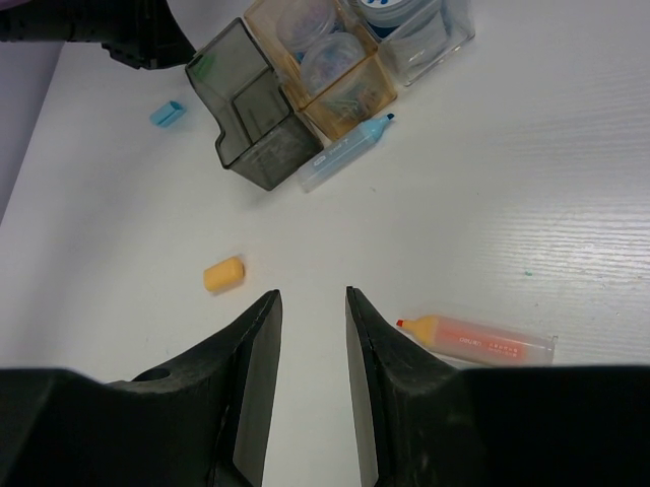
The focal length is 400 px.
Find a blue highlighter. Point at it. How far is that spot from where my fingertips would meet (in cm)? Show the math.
Where the fingertips would meet: pixel (313, 298), depth ≈ 14.9 cm
Blue highlighter: pixel (348, 153), depth ≈ 36.0 cm
Ahead = object depth − fingertip depth = 36.0 − 14.9 = 21.1 cm
Right of the fingertips ≈ 2.5 cm
Down from the fingertips ≈ -10.2 cm
Distance = √(ahead² + right² + down²) = √(21.1² + 2.5² + (-10.2)²) = 23.6 cm
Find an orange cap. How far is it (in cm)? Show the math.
Pixel: (223, 275)
Opposite edges: (218, 264), (229, 286)
Span in the image = √((229 − 218)² + (286 − 264)²) = 25 px
Actual span ≈ 2.4 cm
Depth = focal length × actual span ÷ span in the image = 400 × 2.4 ÷ 25 = 38.4 cm
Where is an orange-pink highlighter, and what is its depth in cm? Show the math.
Pixel: (478, 341)
Opposite edges: (398, 327), (552, 358)
Span in the image = √((552 − 398)² + (358 − 327)²) = 157 px
Actual span ≈ 10.2 cm
Depth = focal length × actual span ÷ span in the image = 400 × 10.2 ÷ 157 = 26.0 cm
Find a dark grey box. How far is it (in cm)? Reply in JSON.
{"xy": [248, 117], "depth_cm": 44.8}
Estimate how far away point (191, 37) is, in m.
0.551
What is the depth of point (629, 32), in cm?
28.6
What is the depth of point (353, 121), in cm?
36.5
